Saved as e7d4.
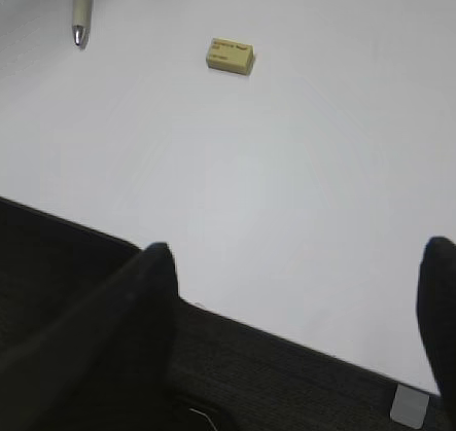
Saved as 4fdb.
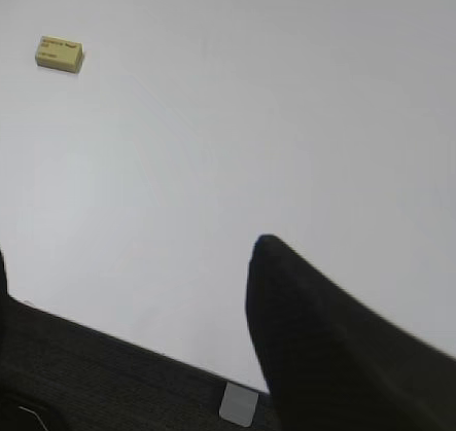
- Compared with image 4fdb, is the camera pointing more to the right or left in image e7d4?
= left
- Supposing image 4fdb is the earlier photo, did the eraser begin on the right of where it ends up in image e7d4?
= no
